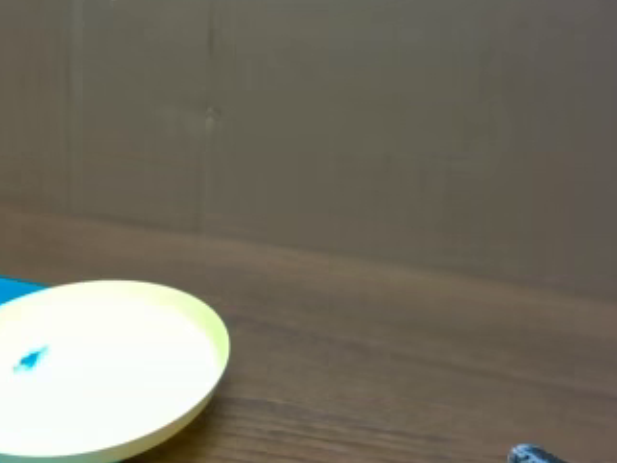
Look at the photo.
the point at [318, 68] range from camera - 58.1 cm
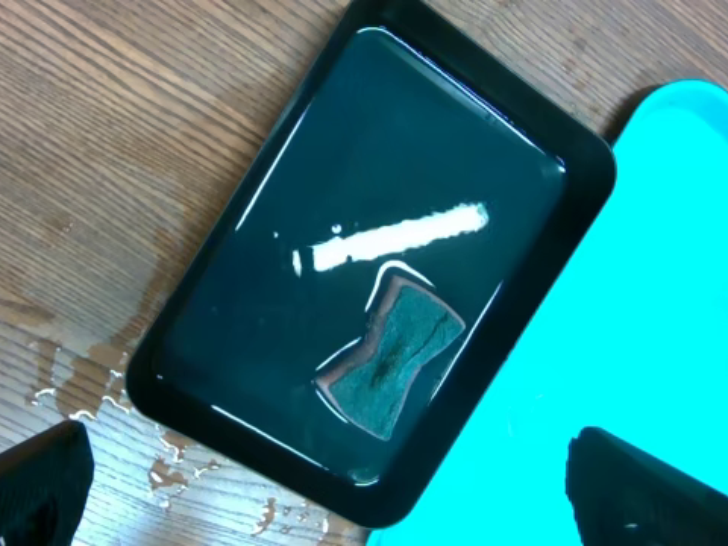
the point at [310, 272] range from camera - 30.6 cm
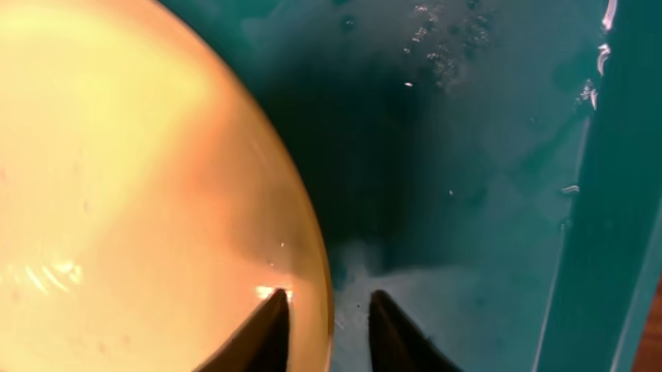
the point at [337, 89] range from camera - 9.4 cm
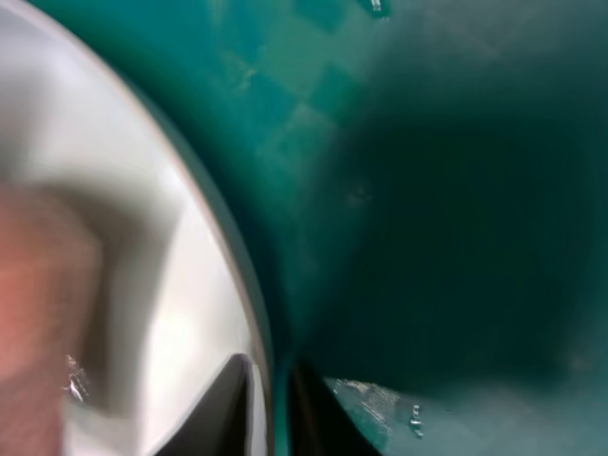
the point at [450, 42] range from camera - 7.6 cm
